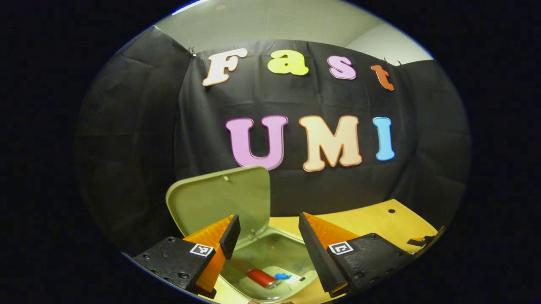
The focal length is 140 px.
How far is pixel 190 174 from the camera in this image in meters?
0.638

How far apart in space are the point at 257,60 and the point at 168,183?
90.4 cm

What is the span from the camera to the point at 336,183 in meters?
0.623

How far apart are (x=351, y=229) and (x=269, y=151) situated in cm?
61.1

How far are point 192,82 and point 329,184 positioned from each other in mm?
1016

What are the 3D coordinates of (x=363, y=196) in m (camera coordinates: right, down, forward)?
(0.553, 0.282, 0.625)

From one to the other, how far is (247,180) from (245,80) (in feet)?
2.036

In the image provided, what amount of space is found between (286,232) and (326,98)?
667mm

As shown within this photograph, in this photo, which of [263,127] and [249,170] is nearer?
[249,170]

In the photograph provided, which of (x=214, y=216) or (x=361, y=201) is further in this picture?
(x=361, y=201)

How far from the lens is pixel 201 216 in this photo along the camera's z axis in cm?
15.9

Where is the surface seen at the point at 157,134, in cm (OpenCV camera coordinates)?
(-53.6, -11.0, 47.7)

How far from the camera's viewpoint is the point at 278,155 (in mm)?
616

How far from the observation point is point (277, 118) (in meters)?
0.595

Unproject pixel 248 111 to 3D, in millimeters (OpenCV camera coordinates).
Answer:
(-99, -232, 600)

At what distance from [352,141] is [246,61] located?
29.96 inches

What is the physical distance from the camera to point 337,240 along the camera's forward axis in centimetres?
7.2

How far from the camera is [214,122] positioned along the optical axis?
0.614 m

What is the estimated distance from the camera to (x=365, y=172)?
606 mm

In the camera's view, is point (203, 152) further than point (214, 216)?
Yes

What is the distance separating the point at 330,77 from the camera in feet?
1.873
